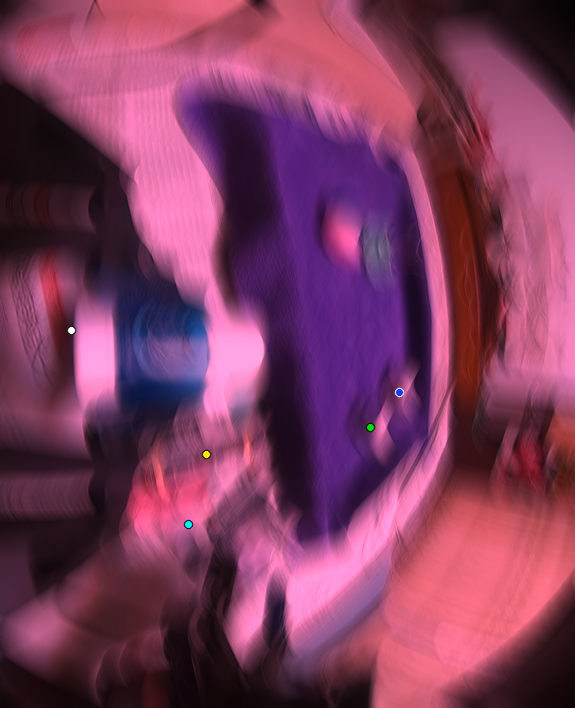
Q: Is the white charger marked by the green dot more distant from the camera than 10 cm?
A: Yes.
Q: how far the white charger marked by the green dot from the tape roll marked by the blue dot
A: From the white charger marked by the green dot to the tape roll marked by the blue dot it is 5.5 cm.
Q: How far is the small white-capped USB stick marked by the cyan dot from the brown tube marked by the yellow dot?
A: Measured in 3D, the distance from the small white-capped USB stick marked by the cyan dot to the brown tube marked by the yellow dot is 4.4 cm.
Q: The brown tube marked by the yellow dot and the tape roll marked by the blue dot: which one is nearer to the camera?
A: In the comparison between the brown tube marked by the yellow dot and the tape roll marked by the blue dot, the closer to the camera is the brown tube.
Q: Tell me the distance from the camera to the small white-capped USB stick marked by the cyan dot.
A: The camera's distance to the small white-capped USB stick marked by the cyan dot comes out to 12.2 cm.
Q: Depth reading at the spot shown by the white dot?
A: The z-distance from the camera to the spot shown by the white dot is 9.4 cm.
